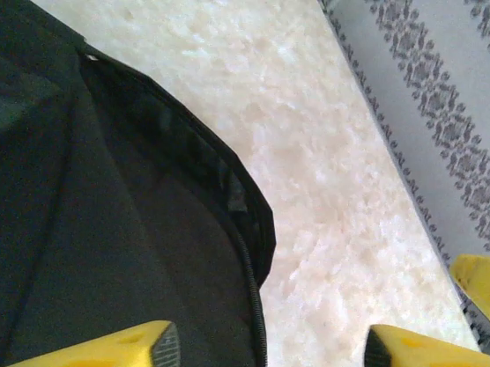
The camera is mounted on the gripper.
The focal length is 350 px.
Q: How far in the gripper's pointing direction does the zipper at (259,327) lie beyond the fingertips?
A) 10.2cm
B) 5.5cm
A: A)
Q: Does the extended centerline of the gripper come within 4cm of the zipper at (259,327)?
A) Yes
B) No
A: B)
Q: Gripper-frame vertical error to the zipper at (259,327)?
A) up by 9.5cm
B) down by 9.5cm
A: B)
